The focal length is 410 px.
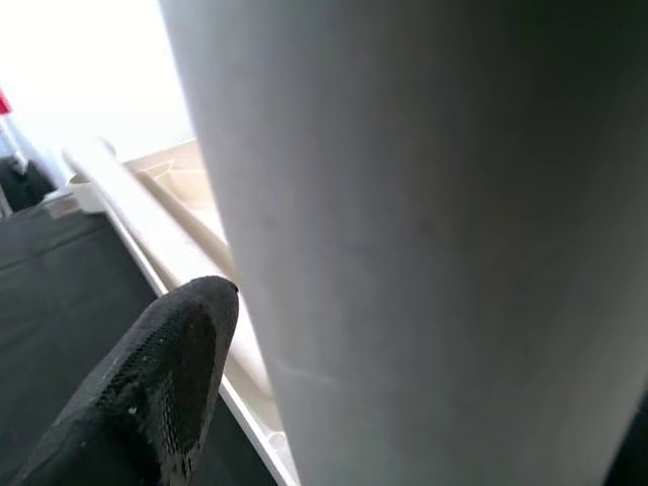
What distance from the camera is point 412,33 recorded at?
0.280 ft

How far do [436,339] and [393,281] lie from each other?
0.035 ft

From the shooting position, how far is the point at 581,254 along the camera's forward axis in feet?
0.16

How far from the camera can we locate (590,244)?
49mm

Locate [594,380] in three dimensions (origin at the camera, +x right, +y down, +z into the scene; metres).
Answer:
(0.043, 0.023, 0.066)

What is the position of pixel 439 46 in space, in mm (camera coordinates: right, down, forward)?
(23, -39, 82)

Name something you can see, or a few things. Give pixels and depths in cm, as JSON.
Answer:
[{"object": "leg", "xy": [425, 244], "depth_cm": 5.8}]

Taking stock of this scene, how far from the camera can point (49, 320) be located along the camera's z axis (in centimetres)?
37.7

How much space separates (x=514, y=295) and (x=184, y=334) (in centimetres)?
5.1

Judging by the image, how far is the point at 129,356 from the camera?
0.07 metres

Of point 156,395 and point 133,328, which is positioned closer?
point 156,395

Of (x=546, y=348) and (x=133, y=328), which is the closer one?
(x=546, y=348)

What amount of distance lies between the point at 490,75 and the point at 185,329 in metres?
0.06

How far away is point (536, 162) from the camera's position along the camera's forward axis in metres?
0.05

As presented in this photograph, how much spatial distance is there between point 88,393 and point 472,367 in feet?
0.21

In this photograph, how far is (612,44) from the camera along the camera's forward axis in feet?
0.15

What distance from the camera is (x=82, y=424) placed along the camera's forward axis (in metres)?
0.06
